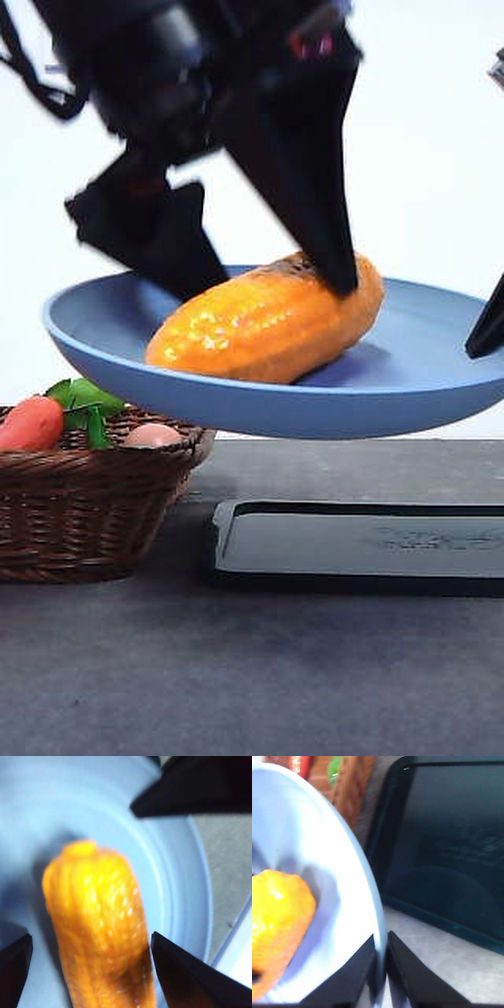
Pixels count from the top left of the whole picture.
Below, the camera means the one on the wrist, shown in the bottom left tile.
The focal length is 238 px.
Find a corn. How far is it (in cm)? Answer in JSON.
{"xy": [99, 924], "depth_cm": 10.6}
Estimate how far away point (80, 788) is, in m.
0.158
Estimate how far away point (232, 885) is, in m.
0.305
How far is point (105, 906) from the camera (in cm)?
10.6
